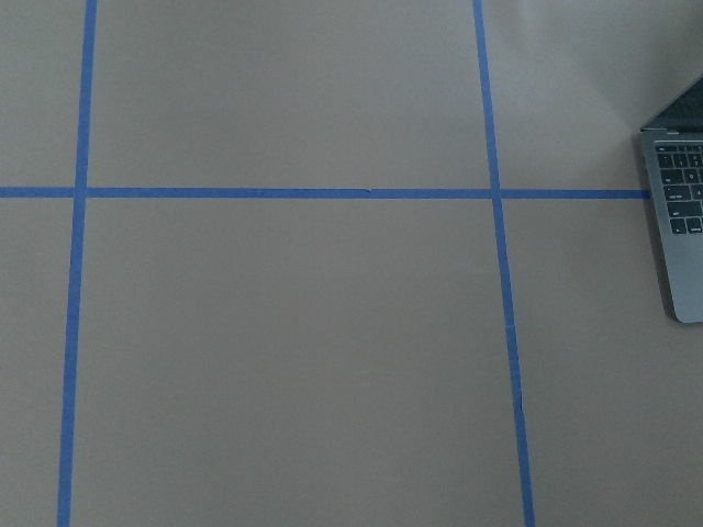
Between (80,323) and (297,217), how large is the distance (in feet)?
0.698

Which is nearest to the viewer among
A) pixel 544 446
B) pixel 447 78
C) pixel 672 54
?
pixel 544 446

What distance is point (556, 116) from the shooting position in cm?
55.3

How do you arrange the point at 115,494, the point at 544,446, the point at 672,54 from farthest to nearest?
the point at 672,54 → the point at 544,446 → the point at 115,494

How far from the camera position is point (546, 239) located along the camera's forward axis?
1.721 feet

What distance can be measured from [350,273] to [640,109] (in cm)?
38.3

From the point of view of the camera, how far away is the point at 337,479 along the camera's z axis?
45.3 centimetres

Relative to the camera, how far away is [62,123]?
0.474 m

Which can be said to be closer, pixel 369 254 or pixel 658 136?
pixel 369 254

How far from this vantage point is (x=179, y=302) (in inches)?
18.12

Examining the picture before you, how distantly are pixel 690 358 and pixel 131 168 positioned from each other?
588 mm

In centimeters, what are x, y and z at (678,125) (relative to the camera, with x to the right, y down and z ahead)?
(36.1, -15.5, 56.1)

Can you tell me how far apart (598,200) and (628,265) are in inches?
2.95

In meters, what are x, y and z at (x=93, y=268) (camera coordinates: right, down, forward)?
(-0.230, 0.002, 0.455)

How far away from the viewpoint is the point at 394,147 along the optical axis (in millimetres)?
518

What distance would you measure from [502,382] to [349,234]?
20.5 centimetres

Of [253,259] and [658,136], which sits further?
[658,136]

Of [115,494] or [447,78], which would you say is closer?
[115,494]

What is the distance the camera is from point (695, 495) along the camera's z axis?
0.500m

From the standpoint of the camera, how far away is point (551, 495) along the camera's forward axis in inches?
18.83

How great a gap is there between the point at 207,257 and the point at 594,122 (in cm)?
43.7

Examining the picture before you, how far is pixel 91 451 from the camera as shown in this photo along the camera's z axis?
16.86 inches

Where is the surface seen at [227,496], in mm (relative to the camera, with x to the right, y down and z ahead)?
(-106, 198, 437)
